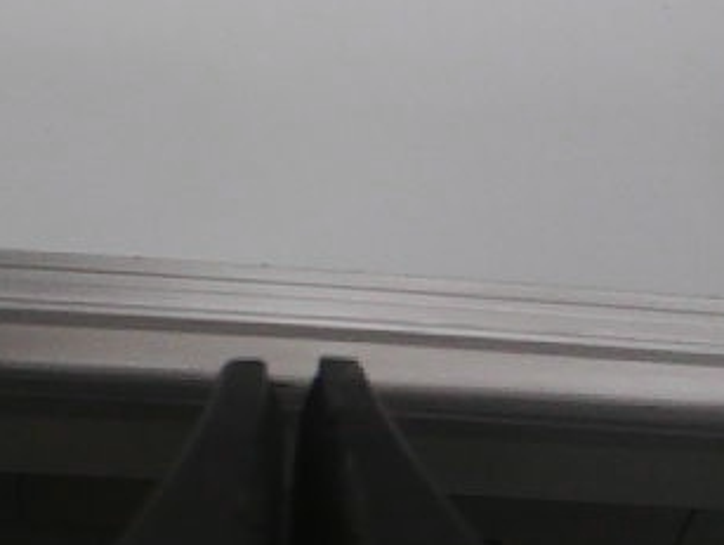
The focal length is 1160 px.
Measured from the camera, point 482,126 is 26.0 cm away.
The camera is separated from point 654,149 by 26.6 cm.
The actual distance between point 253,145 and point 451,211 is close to 4.6 cm.
